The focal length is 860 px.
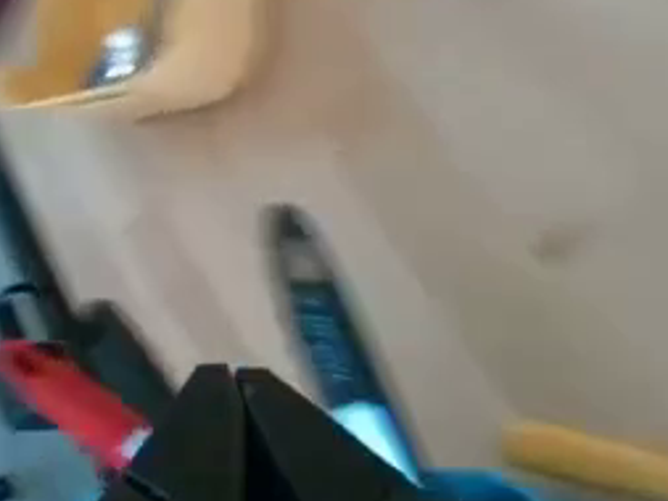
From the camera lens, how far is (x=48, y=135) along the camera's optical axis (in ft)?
1.76

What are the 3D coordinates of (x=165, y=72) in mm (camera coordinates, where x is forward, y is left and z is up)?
(402, 81, 85)

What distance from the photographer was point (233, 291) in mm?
443

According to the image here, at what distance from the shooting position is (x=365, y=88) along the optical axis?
41.7 cm

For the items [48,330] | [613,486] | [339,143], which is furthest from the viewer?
[48,330]

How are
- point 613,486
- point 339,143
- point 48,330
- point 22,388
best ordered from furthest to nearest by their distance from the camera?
point 48,330
point 339,143
point 613,486
point 22,388

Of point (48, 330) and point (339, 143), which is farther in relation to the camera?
point (48, 330)

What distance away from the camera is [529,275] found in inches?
14.47

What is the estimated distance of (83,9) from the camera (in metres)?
0.50

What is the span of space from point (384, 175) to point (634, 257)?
11.3 cm

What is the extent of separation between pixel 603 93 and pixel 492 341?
0.350 feet

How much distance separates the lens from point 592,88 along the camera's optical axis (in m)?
0.36

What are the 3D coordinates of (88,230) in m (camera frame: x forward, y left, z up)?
(0.507, 0.150, 0.012)

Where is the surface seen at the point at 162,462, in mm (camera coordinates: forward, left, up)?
(75, 15, -19)

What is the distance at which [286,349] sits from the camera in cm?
42.3

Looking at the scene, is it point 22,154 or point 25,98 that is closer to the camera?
point 25,98

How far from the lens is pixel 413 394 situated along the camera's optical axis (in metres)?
0.39

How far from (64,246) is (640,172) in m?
0.33

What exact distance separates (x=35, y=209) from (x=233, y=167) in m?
0.16

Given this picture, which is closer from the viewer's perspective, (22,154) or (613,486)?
(613,486)

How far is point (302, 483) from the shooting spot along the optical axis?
0.07 meters

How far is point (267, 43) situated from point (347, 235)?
0.12 metres

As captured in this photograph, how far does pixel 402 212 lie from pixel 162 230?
0.15 m
